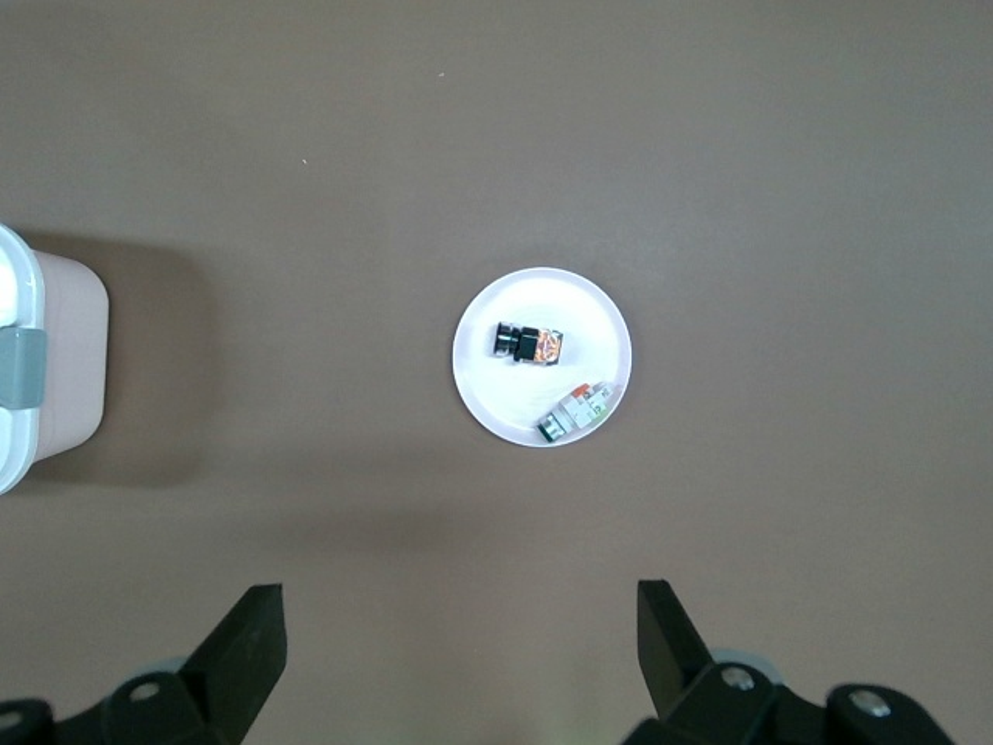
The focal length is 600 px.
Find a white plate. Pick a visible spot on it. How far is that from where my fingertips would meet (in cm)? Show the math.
Where the fingertips would meet: pixel (460, 593), depth ≈ 16.4 cm
White plate: pixel (508, 395), depth ≈ 63.4 cm
Ahead = object depth − fingertip depth = 63.4 − 16.4 = 47.0 cm
Right of the fingertips ≈ 1.9 cm
Down from the fingertips ≈ -3.9 cm
Total distance = √(ahead² + right² + down²) = √(47.0² + 1.9² + (-3.9)²) = 47.2 cm
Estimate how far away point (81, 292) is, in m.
0.566
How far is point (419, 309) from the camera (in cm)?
63.0
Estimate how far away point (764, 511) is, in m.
0.647
